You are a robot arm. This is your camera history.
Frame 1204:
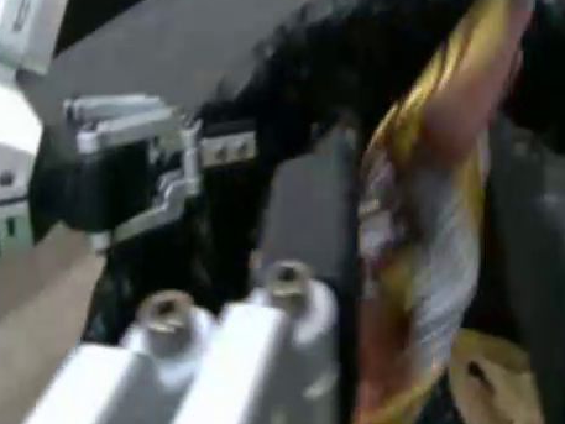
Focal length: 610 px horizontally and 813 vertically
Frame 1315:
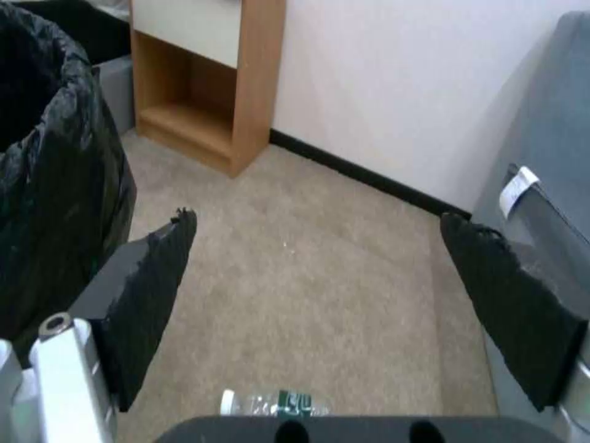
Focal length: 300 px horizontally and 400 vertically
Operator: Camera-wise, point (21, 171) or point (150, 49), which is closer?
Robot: Point (21, 171).
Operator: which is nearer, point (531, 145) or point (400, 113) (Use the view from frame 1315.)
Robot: Point (531, 145).
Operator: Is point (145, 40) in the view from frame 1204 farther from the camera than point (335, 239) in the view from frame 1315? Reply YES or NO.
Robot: NO.
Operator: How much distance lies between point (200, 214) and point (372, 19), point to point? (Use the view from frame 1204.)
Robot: 4.6 inches.
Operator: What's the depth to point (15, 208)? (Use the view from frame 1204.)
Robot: 10.7 inches.
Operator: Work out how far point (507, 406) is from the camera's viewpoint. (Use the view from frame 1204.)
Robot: 15.3 inches.
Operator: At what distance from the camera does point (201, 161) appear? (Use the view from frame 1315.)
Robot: 41.2 inches.
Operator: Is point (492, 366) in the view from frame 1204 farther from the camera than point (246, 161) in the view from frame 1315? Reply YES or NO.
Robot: NO.
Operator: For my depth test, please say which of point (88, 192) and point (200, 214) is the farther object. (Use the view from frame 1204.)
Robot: Point (200, 214).
